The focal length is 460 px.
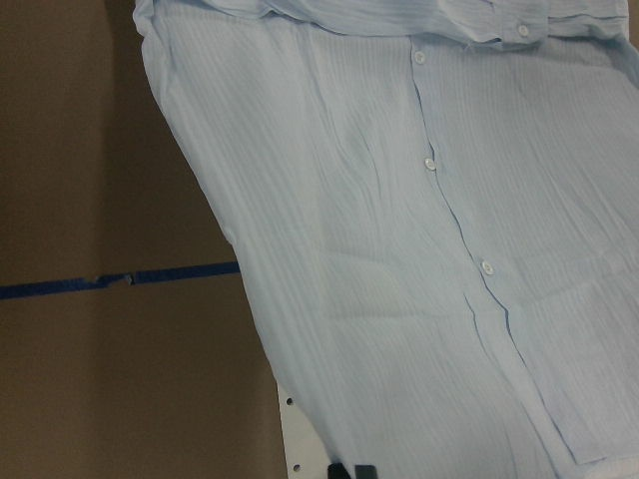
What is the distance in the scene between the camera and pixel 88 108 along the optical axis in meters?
0.359

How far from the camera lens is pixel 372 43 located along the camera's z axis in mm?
398

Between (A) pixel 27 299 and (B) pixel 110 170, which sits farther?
(B) pixel 110 170

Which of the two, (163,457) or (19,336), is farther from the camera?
(163,457)

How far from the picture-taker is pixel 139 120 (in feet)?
1.208

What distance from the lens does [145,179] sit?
370 millimetres

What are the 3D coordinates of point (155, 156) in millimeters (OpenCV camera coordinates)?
(-132, -69, 371)

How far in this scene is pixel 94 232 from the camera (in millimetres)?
359

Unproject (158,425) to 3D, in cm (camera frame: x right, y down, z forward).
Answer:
(-12.2, 13.8, 34.9)

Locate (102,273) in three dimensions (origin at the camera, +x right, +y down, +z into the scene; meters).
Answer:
(-0.165, 0.024, 0.352)

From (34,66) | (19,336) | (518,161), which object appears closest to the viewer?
(19,336)

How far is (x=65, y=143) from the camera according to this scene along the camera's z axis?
0.354 meters

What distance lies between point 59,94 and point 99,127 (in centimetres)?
3.7

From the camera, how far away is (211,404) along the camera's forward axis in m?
0.361

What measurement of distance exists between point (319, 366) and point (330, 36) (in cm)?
29.2

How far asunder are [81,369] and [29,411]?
0.141ft

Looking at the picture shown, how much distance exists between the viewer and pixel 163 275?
0.360 metres

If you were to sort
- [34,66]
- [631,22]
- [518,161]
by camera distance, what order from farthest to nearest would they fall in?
[631,22]
[518,161]
[34,66]

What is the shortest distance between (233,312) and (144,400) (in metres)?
0.091

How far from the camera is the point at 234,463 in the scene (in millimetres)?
363

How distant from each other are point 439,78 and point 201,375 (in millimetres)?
324

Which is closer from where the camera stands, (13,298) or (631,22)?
(13,298)
